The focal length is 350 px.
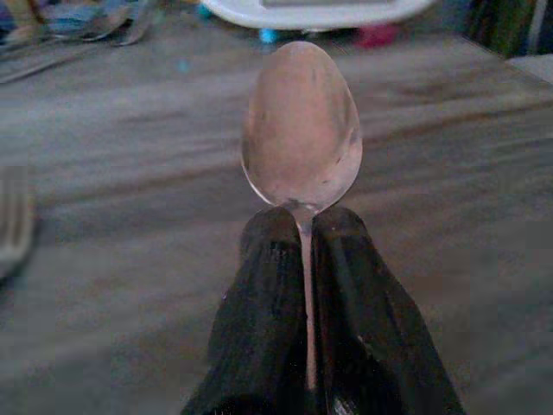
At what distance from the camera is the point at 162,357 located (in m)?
0.120

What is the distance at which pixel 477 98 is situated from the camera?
10.01 inches

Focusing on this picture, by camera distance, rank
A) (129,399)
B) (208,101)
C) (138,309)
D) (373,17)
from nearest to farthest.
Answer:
(129,399), (138,309), (208,101), (373,17)

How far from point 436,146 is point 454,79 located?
10.1 centimetres

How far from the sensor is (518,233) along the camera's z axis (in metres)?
0.162

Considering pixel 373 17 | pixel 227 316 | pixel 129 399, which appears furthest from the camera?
pixel 373 17

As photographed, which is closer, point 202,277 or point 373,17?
point 202,277

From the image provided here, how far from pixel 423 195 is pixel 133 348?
5.88 inches

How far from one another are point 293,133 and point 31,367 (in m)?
0.119

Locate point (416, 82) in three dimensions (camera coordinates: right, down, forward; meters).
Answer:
(0.111, -0.096, 0.272)

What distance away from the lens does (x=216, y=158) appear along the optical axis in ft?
0.655

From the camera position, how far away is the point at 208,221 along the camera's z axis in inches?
6.43

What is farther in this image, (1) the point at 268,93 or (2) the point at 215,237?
(2) the point at 215,237

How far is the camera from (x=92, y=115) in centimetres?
23.8

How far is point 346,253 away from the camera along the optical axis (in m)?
0.074

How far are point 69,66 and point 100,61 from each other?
1.02 inches

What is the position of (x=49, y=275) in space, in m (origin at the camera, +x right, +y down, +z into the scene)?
(-0.092, 0.029, 0.142)

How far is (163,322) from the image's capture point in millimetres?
129

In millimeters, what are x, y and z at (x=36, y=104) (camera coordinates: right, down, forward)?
(-175, -74, 253)

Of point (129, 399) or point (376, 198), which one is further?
point (376, 198)

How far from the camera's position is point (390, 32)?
32.7cm

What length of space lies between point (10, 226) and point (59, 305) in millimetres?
55

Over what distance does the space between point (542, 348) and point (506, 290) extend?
23 millimetres
